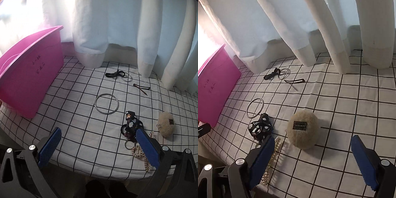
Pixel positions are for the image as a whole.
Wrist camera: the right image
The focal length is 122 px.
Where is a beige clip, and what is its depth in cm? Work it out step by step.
Pixel: (303, 130)
Edge pixels: (298, 148), (308, 110)
Apparent size = √((308 - 298)² + (148 - 110)²) = 39 px
Actual size ≈ 7.3 cm
Depth = focal length × actual size / apparent size = 122 × 7.3 / 39 = 22.8 cm
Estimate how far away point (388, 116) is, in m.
0.214
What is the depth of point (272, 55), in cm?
44.3
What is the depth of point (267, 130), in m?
0.274
